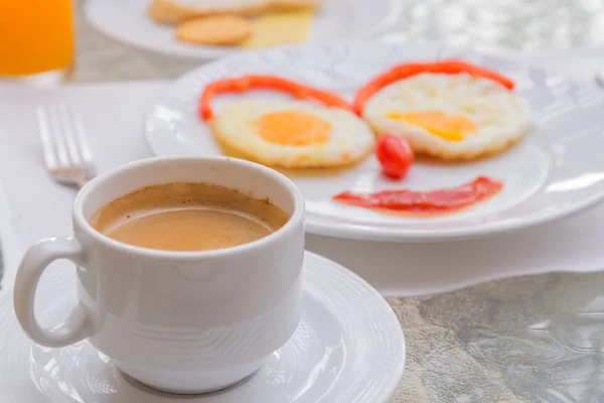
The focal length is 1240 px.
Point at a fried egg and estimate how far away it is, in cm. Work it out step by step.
Location: (449, 116)
Opposite edges: (366, 108), (530, 122)
Apparent size = √((530 - 366)² + (122 - 108)²) = 165 px
Real size ≈ 9.2 cm
Distance from the camera = focal length × real size / apparent size = 1240 × 9.2 / 165 = 69.1 cm
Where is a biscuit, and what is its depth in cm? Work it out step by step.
Location: (214, 30)
Opposite edges: (176, 31), (251, 28)
Apparent size = √((251 - 176)² + (31 - 28)²) = 75 px
Real size ≈ 5.0 cm
Distance from the camera = focal length × real size / apparent size = 1240 × 5.0 / 75 = 82.7 cm
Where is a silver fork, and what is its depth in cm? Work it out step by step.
Location: (64, 145)
Opposite edges: (49, 106), (81, 186)
Apparent size = √((81 - 49)² + (186 - 106)²) = 86 px
Real size ≈ 4.5 cm
Distance from the camera = focal length × real size / apparent size = 1240 × 4.5 / 86 = 64.9 cm
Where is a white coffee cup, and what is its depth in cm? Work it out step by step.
Location: (175, 288)
Opposite edges: (14, 298), (300, 272)
Apparent size = √((300 - 14)² + (298 - 272)²) = 287 px
Real size ≈ 10.3 cm
Distance from the camera = focal length × real size / apparent size = 1240 × 10.3 / 287 = 44.5 cm
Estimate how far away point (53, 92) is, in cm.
74.2
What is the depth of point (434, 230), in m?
0.549
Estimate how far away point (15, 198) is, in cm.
60.8
